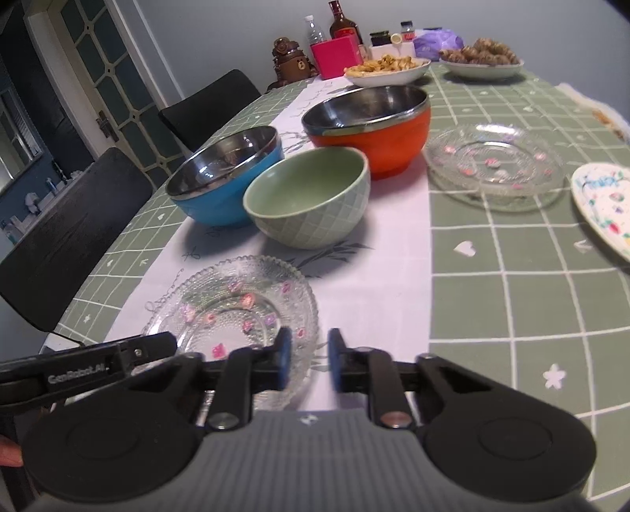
Any pink box in view?
Yes.
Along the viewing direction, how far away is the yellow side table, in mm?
Can't see any yellow side table.
Where in the image can you see the brown figurine?
287,59
Where in the image can you see a blue steel-lined bowl?
221,196
Estimate the distance from the camera to the surface at 454,461. Measure in mm.
41
